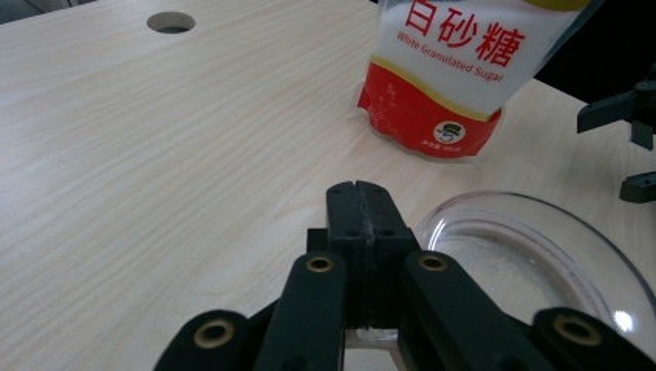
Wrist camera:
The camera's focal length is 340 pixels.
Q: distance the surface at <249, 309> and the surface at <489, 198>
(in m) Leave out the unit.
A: 0.199
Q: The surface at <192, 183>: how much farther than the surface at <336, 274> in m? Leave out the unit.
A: 0.166
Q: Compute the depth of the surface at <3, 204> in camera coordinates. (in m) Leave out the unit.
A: 0.205
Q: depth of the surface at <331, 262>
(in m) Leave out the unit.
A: 0.075
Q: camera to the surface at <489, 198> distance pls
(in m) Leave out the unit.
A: 0.268
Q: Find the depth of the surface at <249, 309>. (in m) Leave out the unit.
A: 0.189
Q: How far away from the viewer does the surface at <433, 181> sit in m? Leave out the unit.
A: 0.273
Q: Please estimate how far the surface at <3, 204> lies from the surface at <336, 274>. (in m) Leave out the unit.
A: 0.242
